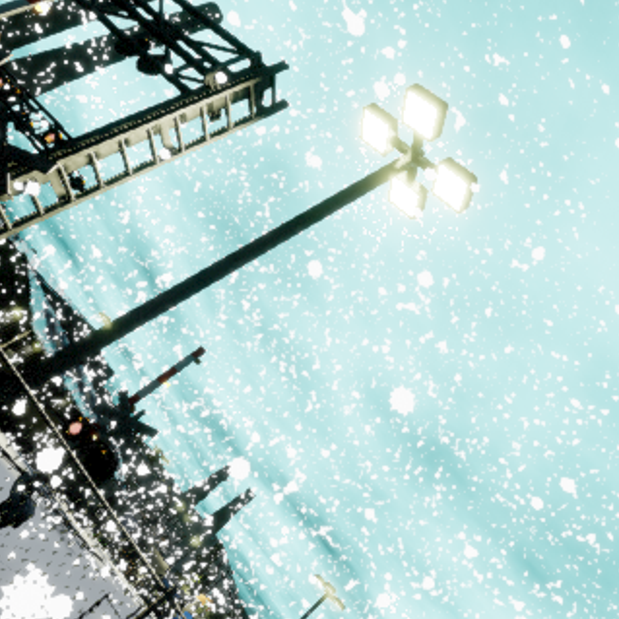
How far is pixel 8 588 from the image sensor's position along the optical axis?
4.27 feet

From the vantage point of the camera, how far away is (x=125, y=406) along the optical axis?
1803 cm

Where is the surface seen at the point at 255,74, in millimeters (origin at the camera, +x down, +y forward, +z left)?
(-3967, 10347, 860)

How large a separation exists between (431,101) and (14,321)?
5207 centimetres

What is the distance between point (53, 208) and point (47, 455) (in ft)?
18.4

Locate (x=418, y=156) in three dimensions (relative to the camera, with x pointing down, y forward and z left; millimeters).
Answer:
(-2626, 10243, -1869)

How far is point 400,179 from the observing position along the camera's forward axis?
1084 cm

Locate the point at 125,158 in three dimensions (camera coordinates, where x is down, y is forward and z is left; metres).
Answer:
(-2.36, 9.69, 2.76)

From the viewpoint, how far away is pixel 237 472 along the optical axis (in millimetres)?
4894

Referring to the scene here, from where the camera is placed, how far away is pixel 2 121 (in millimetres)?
9184

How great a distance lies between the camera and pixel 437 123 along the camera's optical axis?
371 inches

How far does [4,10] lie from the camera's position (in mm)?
9364

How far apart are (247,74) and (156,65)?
6.80ft

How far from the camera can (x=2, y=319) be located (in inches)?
2068

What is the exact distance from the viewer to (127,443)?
1740cm
